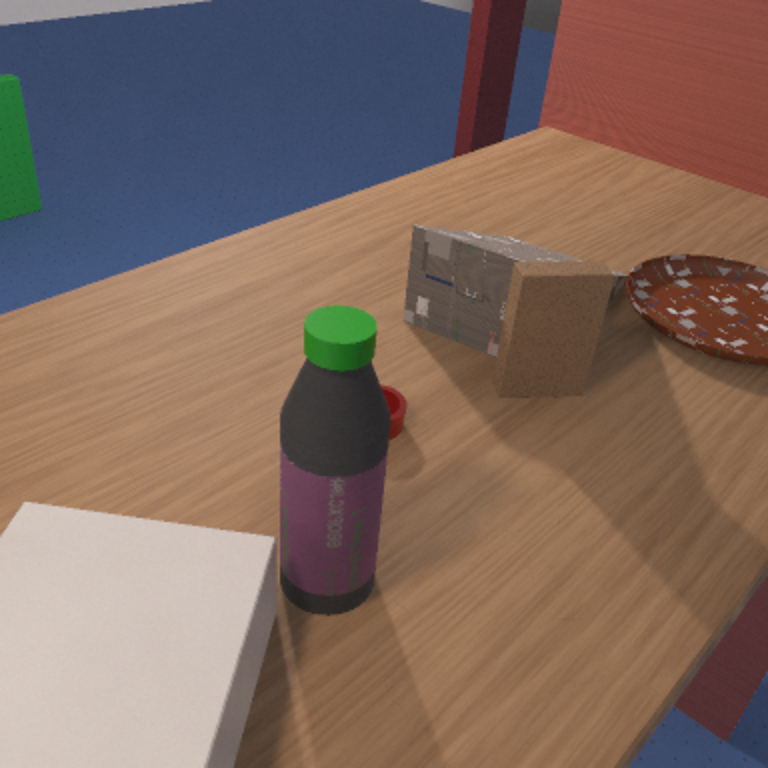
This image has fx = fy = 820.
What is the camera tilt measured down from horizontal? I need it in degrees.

35

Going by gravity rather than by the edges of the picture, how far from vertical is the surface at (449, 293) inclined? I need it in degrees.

0

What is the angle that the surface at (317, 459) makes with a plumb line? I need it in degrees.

0

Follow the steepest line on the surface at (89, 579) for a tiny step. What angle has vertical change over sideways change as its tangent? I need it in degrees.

0

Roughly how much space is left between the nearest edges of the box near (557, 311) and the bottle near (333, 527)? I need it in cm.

17

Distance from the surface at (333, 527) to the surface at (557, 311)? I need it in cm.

24

